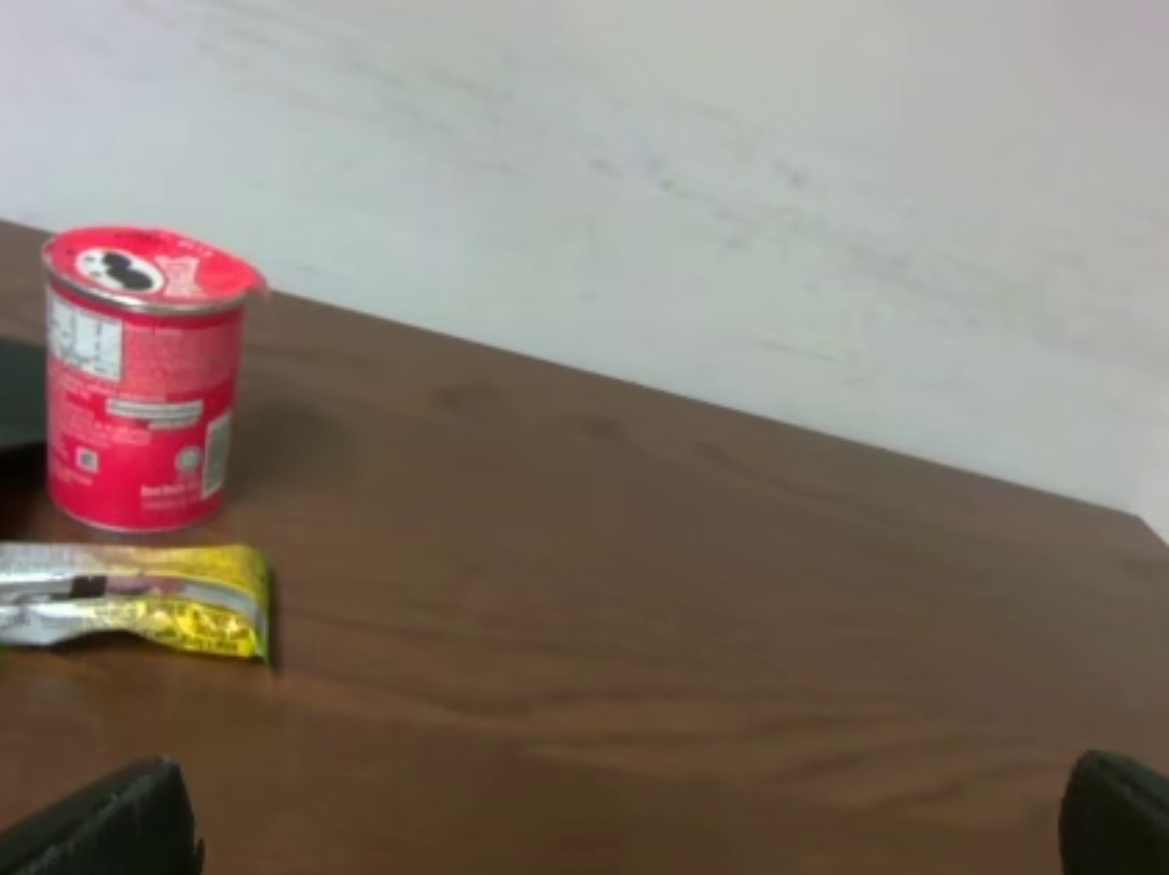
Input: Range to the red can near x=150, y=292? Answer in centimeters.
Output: 32.0cm
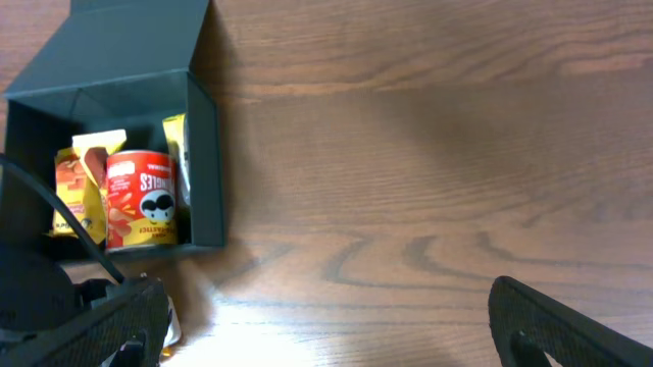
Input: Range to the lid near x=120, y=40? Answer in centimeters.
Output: 38.3cm
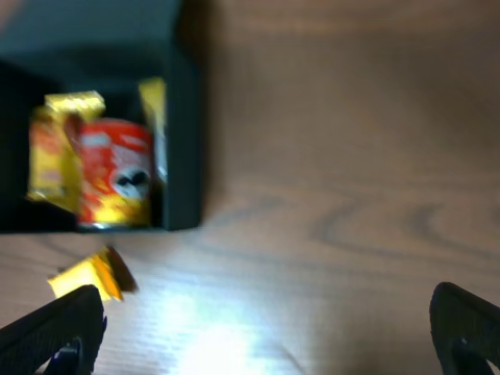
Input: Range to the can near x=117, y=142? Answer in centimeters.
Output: 31.6cm
